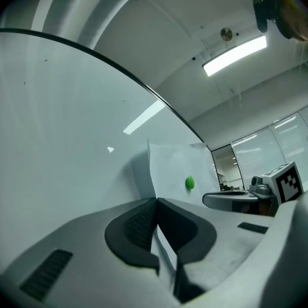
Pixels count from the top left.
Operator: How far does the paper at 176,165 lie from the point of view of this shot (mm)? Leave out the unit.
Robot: 172
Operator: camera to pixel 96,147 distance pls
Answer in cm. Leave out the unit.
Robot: 8.1
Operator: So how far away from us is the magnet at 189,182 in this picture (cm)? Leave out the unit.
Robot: 17.8
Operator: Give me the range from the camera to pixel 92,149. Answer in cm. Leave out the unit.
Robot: 7.8
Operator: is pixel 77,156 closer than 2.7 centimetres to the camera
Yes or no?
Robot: no
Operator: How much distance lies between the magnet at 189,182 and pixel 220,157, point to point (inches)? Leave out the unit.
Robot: 132.9
